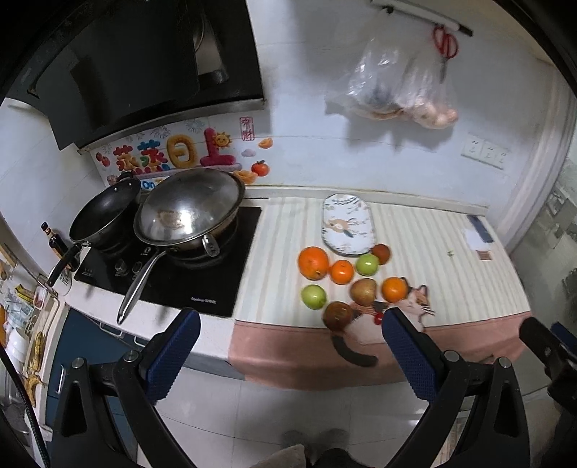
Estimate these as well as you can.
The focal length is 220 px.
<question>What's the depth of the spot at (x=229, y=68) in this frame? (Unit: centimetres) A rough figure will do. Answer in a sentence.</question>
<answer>The distance between the lens and the spot at (x=229, y=68) is 39 cm.</answer>
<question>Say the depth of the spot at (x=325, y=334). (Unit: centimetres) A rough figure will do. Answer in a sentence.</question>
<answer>Seen from the camera, the spot at (x=325, y=334) lies at a depth of 45 cm.</answer>
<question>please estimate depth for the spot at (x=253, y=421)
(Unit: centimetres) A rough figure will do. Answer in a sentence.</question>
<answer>From where the picture was taken, the spot at (x=253, y=421) is about 86 cm away.</answer>
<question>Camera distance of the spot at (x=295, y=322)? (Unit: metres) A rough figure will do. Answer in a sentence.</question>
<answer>The camera is separated from the spot at (x=295, y=322) by 0.48 m.</answer>
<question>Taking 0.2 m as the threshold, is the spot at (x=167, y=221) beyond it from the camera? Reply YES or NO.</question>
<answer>YES</answer>
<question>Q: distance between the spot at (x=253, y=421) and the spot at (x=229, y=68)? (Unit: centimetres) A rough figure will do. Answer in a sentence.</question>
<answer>Between the spot at (x=253, y=421) and the spot at (x=229, y=68), the distance is 142 cm.</answer>
